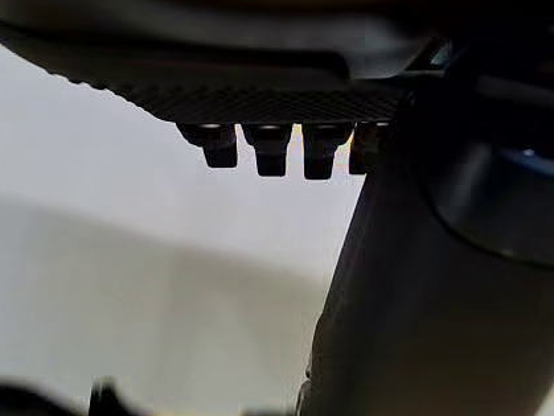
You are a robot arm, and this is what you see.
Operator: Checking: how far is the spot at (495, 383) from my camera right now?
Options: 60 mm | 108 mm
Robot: 60 mm
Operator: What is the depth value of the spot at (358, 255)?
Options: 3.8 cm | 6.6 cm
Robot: 6.6 cm
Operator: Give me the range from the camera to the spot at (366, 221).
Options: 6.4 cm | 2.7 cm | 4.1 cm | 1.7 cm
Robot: 6.4 cm
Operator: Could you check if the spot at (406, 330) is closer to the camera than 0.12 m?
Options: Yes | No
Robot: Yes
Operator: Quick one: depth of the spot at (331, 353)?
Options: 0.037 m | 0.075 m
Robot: 0.075 m
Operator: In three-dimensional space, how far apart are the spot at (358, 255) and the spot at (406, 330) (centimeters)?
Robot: 1.4 cm
